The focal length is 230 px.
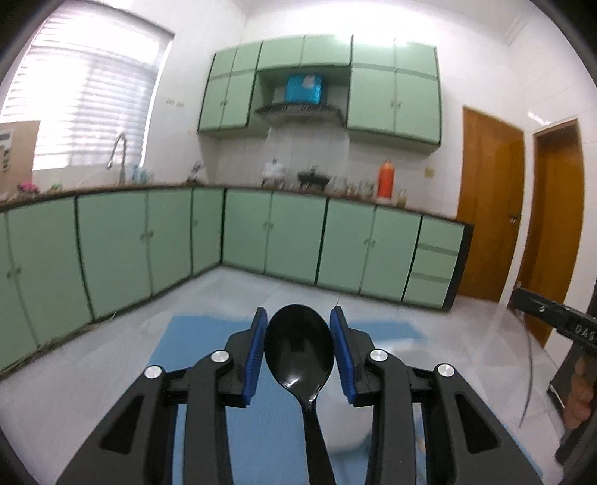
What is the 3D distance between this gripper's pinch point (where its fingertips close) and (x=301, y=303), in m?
1.57

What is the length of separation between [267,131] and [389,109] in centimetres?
132.1

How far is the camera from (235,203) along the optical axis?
1.96 m

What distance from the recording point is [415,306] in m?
1.73

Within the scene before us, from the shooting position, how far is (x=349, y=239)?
68.07 inches

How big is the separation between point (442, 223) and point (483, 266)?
106.8 cm

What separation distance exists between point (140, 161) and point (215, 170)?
43.77 inches

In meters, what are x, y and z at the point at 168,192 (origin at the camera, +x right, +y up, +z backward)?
(-0.879, 0.413, -1.319)

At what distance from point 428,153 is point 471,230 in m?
0.86

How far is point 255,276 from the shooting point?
205.3 centimetres

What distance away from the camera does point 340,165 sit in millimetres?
2125

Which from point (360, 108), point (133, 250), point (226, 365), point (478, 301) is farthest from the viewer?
point (478, 301)

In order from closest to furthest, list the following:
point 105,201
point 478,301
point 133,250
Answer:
1. point 105,201
2. point 133,250
3. point 478,301

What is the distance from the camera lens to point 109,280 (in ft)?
3.19

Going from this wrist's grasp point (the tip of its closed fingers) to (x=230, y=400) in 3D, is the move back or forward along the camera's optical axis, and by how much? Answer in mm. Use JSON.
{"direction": "back", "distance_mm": 68}

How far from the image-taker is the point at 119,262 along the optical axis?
1.03 m

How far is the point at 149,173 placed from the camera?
1.57 meters

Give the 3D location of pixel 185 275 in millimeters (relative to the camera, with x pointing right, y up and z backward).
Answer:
(-903, -172, -1664)

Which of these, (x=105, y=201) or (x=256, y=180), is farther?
(x=256, y=180)

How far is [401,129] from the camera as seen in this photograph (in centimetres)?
148.2

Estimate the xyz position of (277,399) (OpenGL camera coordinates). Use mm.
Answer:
(-32, -214, -286)

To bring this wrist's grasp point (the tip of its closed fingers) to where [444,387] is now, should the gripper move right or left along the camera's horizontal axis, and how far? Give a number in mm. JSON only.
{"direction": "right", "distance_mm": 48}

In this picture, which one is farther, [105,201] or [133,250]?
[133,250]

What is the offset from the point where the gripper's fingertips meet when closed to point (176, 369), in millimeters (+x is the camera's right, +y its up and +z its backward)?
(-201, -155, -171)

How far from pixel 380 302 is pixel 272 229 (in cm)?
109.2

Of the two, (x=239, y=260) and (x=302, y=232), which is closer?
(x=302, y=232)

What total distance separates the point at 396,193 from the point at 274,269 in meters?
1.29
